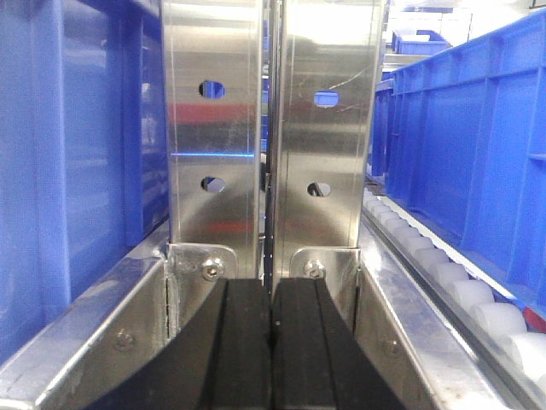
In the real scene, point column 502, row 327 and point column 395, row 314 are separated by 9.4 centimeters, point to point.
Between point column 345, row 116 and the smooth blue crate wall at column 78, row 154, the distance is 14.0 centimeters.
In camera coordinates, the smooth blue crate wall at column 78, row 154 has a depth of 21.7 centimeters.
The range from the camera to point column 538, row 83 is 23.1 centimeters.
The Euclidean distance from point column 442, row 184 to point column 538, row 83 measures 17.9 centimeters.
